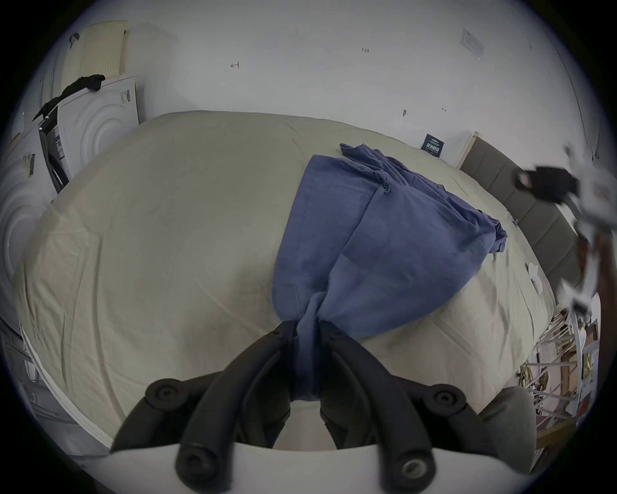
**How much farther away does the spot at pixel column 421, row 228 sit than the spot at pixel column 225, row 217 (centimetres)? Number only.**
3.7

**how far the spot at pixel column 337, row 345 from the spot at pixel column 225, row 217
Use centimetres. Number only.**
20.6

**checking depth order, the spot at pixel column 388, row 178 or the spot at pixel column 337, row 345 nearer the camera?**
spot at pixel column 337, row 345

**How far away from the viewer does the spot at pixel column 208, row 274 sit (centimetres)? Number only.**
16.7

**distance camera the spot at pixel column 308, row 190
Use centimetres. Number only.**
27.9

